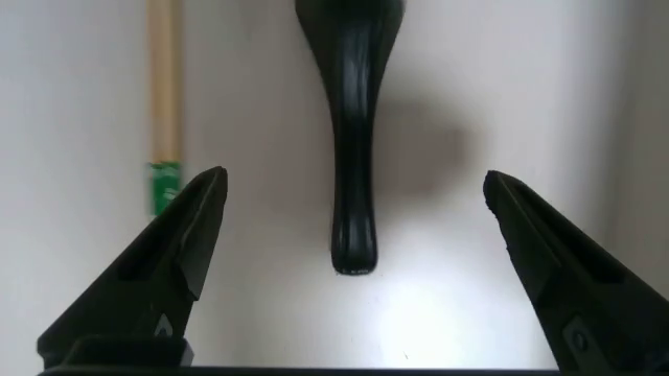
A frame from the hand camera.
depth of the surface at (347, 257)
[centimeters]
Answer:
about 17.6 centimeters
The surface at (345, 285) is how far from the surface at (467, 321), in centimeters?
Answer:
about 7.2 centimeters
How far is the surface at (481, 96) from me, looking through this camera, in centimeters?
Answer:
about 17.5 centimeters
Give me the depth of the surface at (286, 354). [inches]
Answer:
about 7.8 inches
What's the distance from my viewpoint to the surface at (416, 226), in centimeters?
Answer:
about 18.7 centimeters
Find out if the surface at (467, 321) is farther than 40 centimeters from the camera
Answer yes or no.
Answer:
no
